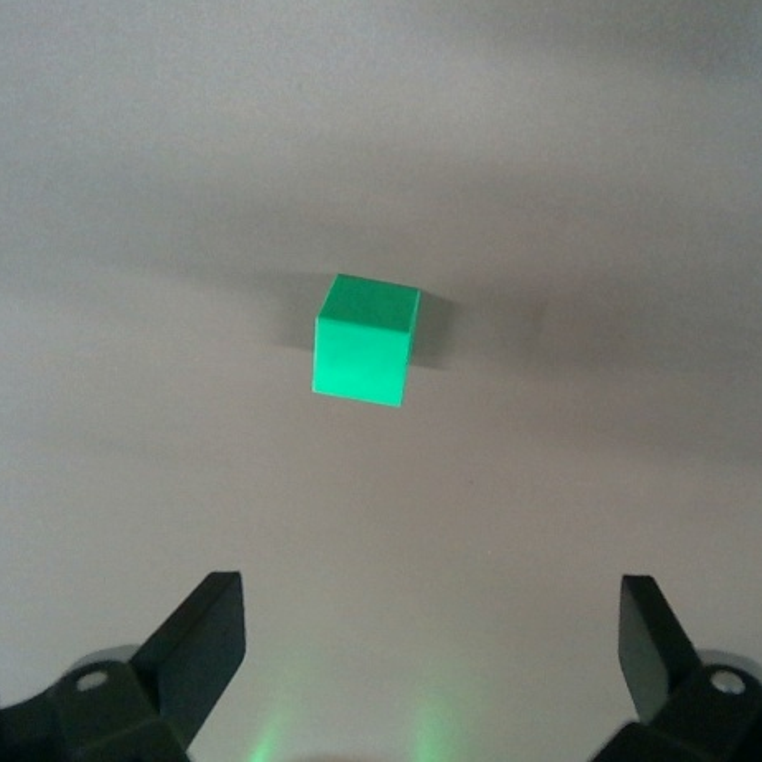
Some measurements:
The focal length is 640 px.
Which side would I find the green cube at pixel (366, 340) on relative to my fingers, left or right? With the gripper as reference, the green cube at pixel (366, 340) sits to the left.
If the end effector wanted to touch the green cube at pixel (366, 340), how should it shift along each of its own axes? The hand-frame displacement from the fingertips to the green cube at pixel (366, 340) is 0.029 m left, 0.068 m up and 0.079 m forward.
